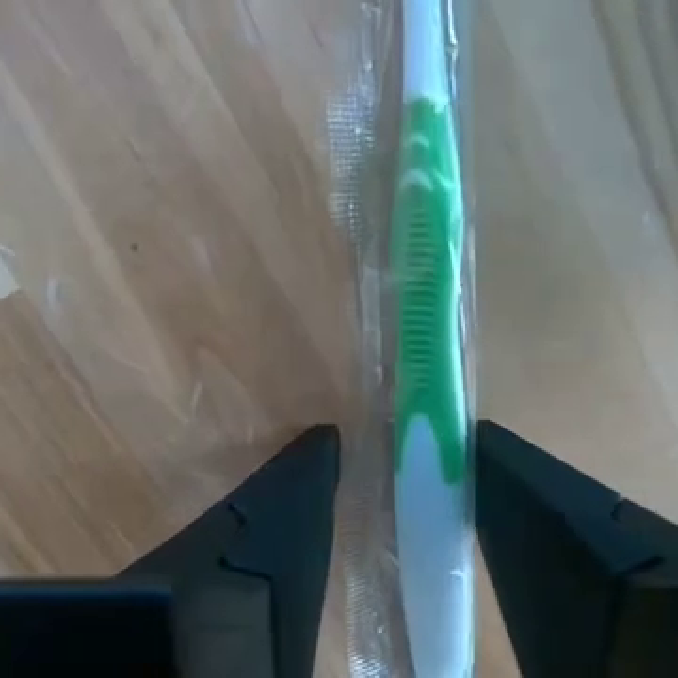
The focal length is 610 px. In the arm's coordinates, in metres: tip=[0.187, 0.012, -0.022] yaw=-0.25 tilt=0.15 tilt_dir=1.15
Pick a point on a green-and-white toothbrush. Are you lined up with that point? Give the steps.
Green-and-white toothbrush: pixel (424, 358)
Where the gripper would land: (410, 441)
Gap right in the picture ≈ 0.000 m
Gap up in the picture ≈ 0.020 m
Picture right, in the arm's axes = (cos(yaw), sin(yaw)) = (cos(-0.25), sin(-0.25)) = (0.969, -0.247)
Picture up, in the arm's axes = (-sin(yaw), cos(yaw)) = (0.247, 0.969)
Move = gap right × picture right + gap up × picture up = 0.000 × (0.969, -0.247) + 0.020 × (0.247, 0.969) = (0.005, 0.019) m
Target = tip + move = (0.187, 0.012) + (0.005, 0.019) = (0.192, 0.031) m
Length of the move = √(0.005² + 0.019²) = 0.01965 m
Lined up (within 0.02 m)? 0.01965 < 0.02, so yes
